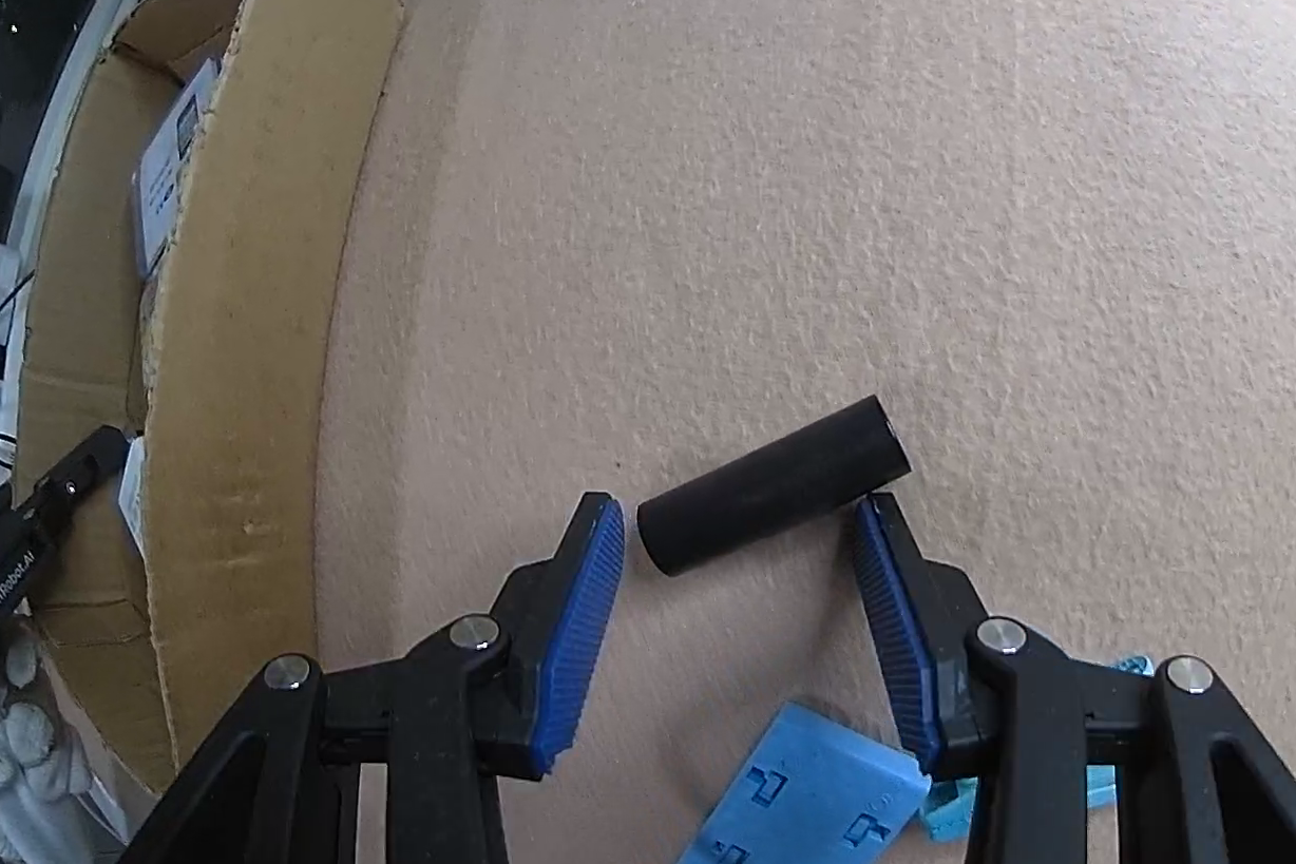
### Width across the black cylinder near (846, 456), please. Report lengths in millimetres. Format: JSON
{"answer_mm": 16}

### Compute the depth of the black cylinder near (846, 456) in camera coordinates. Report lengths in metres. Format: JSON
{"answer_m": 0.118}

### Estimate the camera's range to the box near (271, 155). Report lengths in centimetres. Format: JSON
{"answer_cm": 13.3}

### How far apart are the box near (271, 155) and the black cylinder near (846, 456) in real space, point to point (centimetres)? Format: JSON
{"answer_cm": 15.8}

